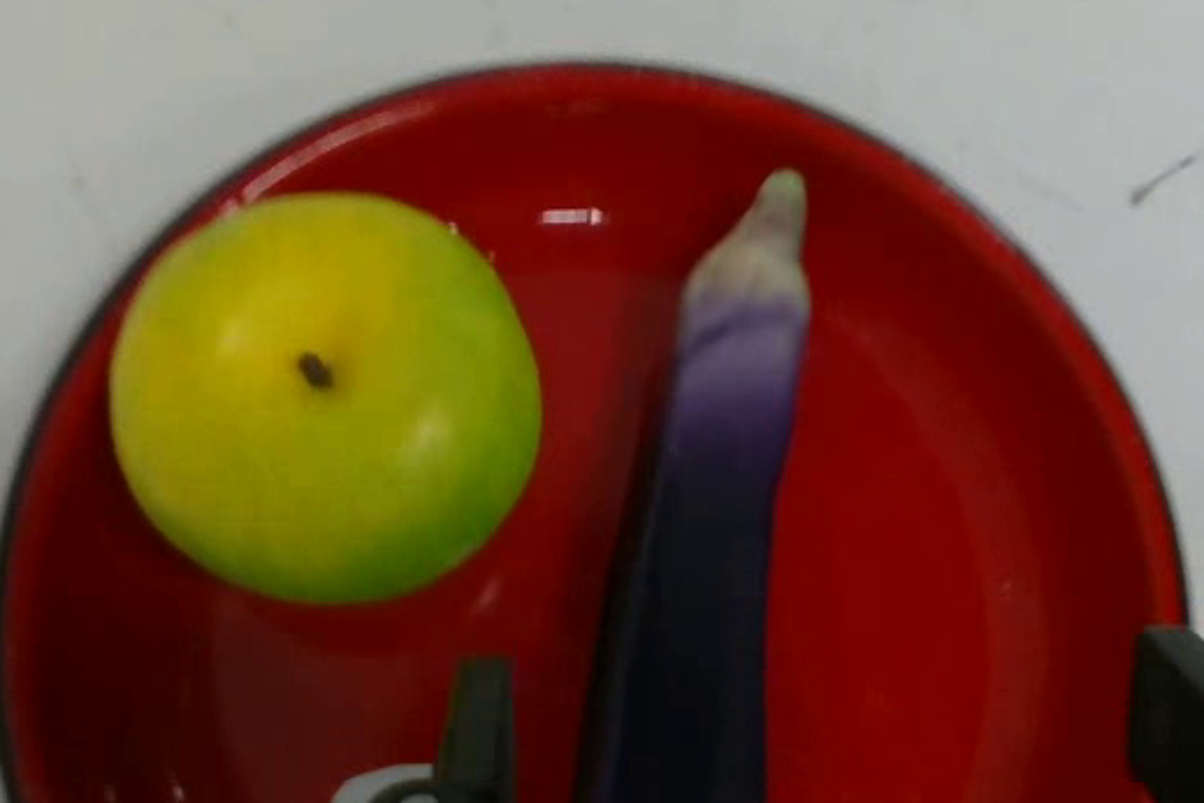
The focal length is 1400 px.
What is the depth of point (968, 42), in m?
0.356
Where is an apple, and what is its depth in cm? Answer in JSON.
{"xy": [325, 384], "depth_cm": 25.2}
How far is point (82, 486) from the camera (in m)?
0.288
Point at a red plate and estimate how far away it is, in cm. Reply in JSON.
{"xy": [975, 555], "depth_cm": 31.3}
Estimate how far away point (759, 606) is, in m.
0.271
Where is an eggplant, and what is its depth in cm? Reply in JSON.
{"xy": [671, 776], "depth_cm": 25.9}
